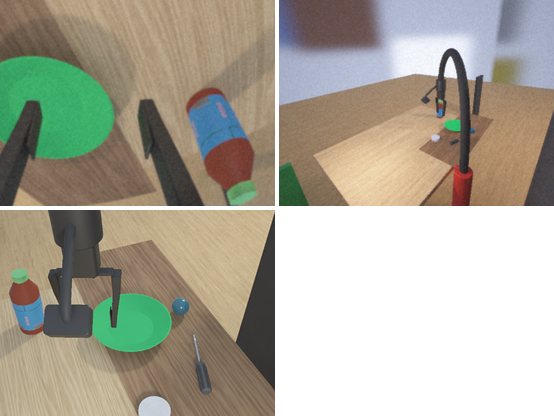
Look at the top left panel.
Query: Does the bottle at 222,144 appear closer to the camera than the plate at 60,99 in this picture? True or false?
Result: true
Query: Does the point at 109,54 appear closer to the camera than the point at 54,202 in this picture? True or false?
Result: true
Query: Does the point at 59,31 appear closer to the camera than the point at 61,160 in this picture? True or false?
Result: true
Query: Does the point at 234,92 appear closer to the camera than the point at 103,62 in this picture? True or false?
Result: false
Query: Say the depth of the point at 152,31. [inches] Tell me briefly.
Result: The depth is 9.8 in.
Query: how far is the point at 54,202 from the bottle at 222,144 in real life
[inches] Tell me briefly.
Result: Best guess: 16.2 in.
Query: If you stretched a string from the plate at 60,99 straight to the point at 152,31, how long would it be (inches)? Tell me briefly.
Result: Looks like 5.5 in.
